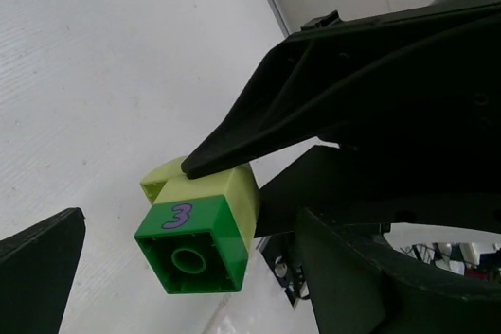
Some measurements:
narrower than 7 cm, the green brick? yes
